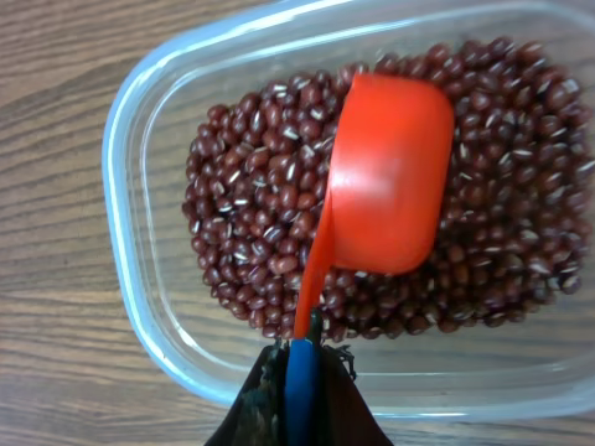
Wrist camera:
**Question:** Please compare the spot at (527, 408) and the spot at (55, 361) and say which is nearer to the camera.
**Answer:** spot at (527, 408)

**Question:** What distance separates the spot at (397, 43) from the camera in centimeters? No need to be exact.
**Answer:** 17

**Question:** How long would a straight line from the spot at (92, 141) to the spot at (559, 30) be in centimeters? No need to be exact.
**Answer:** 22

**Question:** What's the depth to the spot at (150, 291) in centimeters? No need to be exact.
**Answer:** 22

**Question:** How far does the camera sit from the spot at (92, 141) in centimeters? No need to be exact.
**Answer:** 22

